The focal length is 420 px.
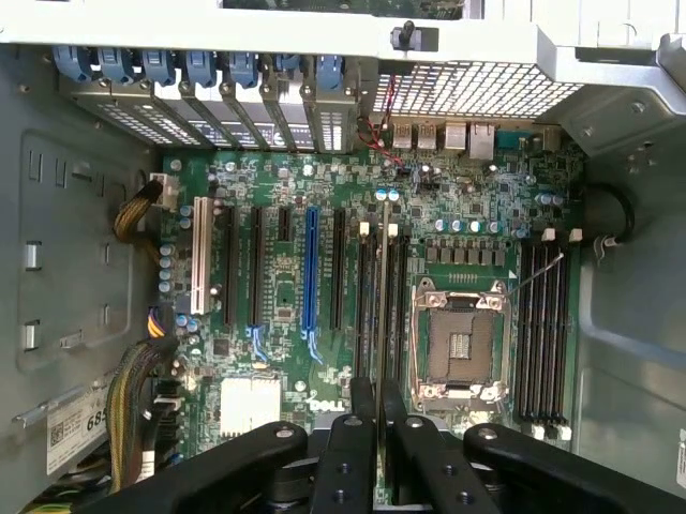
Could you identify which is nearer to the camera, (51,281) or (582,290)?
(51,281)

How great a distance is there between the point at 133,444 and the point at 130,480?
23 mm

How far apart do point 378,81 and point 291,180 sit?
113mm

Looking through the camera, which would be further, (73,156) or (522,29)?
(73,156)

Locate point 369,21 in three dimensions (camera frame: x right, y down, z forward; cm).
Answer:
(1.1, -9.7, 16.9)

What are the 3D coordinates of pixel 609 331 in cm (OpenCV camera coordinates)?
(18.7, 4.9, 29.2)

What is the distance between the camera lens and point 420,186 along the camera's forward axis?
312 millimetres

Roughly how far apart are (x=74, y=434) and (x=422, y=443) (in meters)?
0.229

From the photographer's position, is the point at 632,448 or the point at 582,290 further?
the point at 582,290

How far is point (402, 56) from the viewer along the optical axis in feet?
0.562

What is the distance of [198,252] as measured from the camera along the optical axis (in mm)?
307

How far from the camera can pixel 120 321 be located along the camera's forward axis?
0.927 ft

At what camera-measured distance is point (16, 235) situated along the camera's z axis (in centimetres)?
18.9

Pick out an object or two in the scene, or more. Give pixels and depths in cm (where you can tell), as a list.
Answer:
- CPU socket [458, 344]: 32.2 cm
- ram [383, 288]

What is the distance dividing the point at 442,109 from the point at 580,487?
0.238 m

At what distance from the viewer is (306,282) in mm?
313

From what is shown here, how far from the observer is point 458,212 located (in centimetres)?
32.2

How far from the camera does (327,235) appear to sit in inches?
12.66
